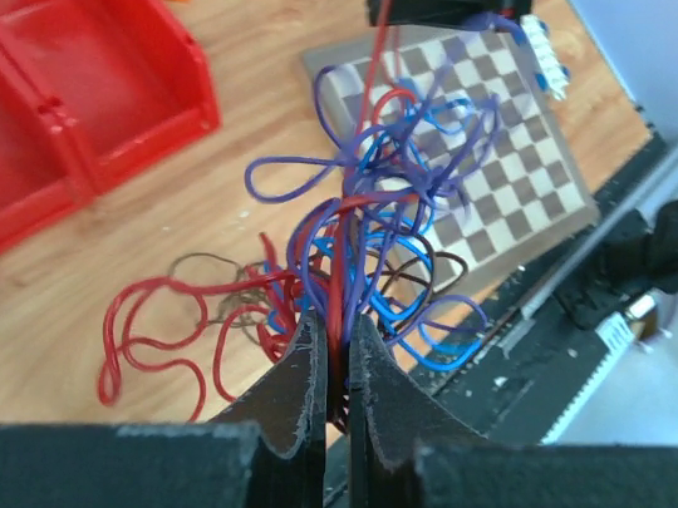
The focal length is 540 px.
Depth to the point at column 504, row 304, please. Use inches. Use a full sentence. The camera sees the point at column 504, row 304 at a depth of 23.8 inches.
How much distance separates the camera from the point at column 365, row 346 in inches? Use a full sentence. Looking through the camera, the point at column 365, row 346 is about 4.5 inches away.
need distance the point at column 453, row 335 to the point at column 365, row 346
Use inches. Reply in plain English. Straight-line distance, the point at column 453, row 335 to the point at column 365, row 346: 18.6 inches.
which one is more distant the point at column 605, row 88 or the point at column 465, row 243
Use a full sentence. When the point at column 605, row 88 and the point at column 465, row 243 are compared by camera distance, the farther is the point at column 605, row 88.
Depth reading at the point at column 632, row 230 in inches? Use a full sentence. In this image, the depth of the point at column 632, row 230 is roughly 27.7 inches.
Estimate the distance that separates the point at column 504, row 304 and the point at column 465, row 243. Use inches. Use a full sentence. The distance separating the point at column 504, row 304 and the point at column 465, row 243 is roughly 3.8 inches.
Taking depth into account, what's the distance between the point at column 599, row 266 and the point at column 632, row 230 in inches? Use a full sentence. Going straight from the point at column 599, row 266 to the point at column 632, row 230 covers 3.9 inches.
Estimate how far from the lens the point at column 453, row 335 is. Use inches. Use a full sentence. The point at column 453, row 335 is at a depth of 22.3 inches.
